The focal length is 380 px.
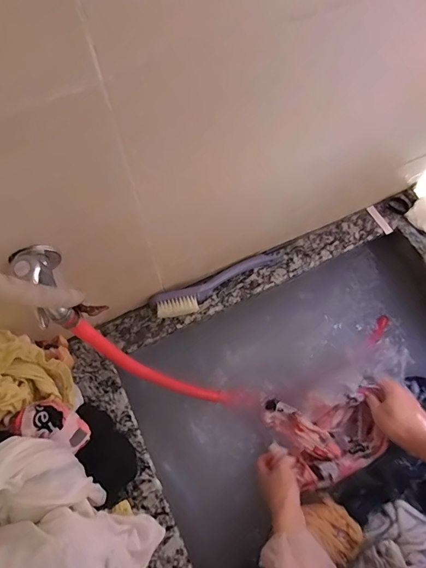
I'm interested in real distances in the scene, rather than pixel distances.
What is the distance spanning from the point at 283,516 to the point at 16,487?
330mm

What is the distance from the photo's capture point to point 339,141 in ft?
2.122

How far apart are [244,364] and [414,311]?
1.142 ft

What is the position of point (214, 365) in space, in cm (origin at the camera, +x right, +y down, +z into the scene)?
(0.3, 14.5, 68.5)

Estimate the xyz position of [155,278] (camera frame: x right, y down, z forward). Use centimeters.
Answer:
(-8.3, -0.7, 54.9)

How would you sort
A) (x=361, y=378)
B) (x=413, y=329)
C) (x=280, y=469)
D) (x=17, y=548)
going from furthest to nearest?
(x=413, y=329)
(x=361, y=378)
(x=280, y=469)
(x=17, y=548)

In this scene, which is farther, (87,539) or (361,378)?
(361,378)

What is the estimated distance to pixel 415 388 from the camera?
64.5 centimetres

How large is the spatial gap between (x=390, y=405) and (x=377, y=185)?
14.91 inches

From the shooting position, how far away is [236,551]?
583 mm

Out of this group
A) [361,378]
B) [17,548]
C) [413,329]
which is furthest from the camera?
[413,329]

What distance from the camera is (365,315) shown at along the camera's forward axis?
0.744 meters

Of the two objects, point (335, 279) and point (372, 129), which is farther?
point (335, 279)

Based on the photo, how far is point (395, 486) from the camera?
0.632 m

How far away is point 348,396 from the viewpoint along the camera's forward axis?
0.651 meters

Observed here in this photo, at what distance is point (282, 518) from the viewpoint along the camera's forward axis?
19.74 inches

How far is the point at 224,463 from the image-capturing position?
64.0 centimetres

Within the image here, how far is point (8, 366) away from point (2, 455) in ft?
0.327

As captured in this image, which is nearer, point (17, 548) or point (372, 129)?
point (17, 548)

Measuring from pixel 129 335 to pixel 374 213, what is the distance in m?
0.480

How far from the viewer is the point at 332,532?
572mm

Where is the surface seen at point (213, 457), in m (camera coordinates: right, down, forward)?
(0.001, 0.291, 0.640)

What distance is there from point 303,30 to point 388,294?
48.4cm
